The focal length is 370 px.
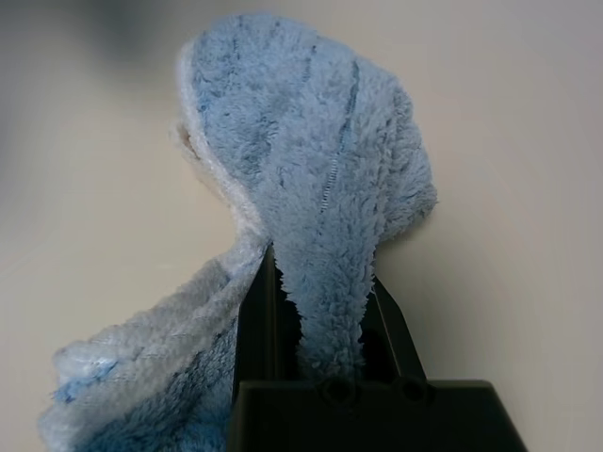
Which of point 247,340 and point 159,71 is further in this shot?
point 159,71

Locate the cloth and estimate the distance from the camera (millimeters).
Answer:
(311,187), 109 millimeters

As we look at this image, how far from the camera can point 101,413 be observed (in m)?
0.094

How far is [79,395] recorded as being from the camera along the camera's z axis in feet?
0.314

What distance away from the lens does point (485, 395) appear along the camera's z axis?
0.214 ft

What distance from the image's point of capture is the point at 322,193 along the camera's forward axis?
10.8 cm

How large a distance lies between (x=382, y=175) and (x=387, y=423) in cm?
7.3

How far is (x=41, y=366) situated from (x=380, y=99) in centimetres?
20.2

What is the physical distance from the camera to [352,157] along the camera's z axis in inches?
4.36

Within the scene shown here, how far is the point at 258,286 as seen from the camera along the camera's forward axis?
10.2 centimetres

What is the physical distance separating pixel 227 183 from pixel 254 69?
1.67 inches

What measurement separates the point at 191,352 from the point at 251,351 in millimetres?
31

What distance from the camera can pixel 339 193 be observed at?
0.107 m

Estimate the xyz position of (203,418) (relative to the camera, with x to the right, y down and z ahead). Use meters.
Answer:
(-0.026, 0.054, 0.103)

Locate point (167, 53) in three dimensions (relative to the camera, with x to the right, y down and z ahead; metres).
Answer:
(-0.073, -0.098, 0.208)

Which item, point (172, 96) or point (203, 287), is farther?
point (172, 96)

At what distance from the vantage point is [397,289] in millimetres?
158

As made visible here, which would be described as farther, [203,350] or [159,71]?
[159,71]
